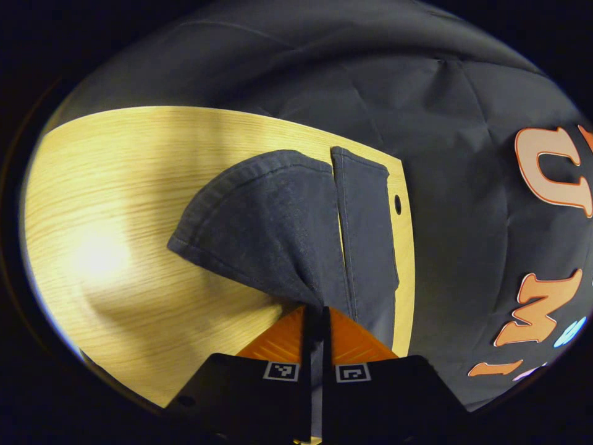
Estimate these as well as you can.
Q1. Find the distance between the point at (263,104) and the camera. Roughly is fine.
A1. 648 mm

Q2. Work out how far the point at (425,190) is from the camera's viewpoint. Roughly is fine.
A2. 563 mm

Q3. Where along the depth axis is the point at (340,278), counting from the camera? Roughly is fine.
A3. 244 mm

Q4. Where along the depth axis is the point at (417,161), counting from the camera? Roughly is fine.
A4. 562 mm

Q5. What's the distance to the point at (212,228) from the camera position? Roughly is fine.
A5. 139 mm

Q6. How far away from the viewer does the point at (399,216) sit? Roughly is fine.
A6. 498 mm

